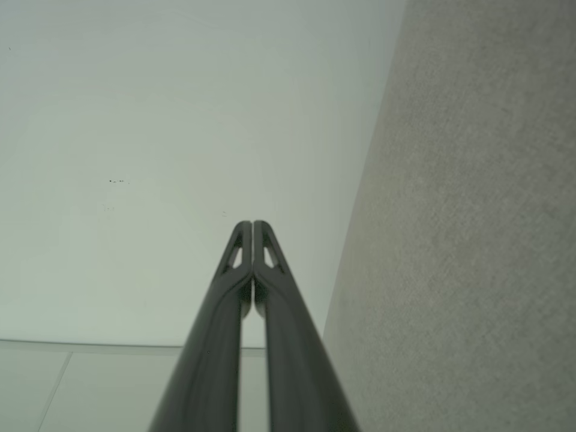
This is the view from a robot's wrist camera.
[request] What's the camera depth reading for the point at [57, 325], in mm?
[reply] 919
[request] camera to the point at [532, 71] distance pls
[mm]
[reply] 159
[request] Please tell me whether the point at [42, 177] or the point at [514, 104] is farther from the camera.
[reply] point at [42, 177]
[request] What distance is the point at [141, 332] from the camera at, in mm?
[reply] 958
[request] Tell me how far it is between the point at [42, 177] and the point at [542, 123]. [mm]
[reply] 830
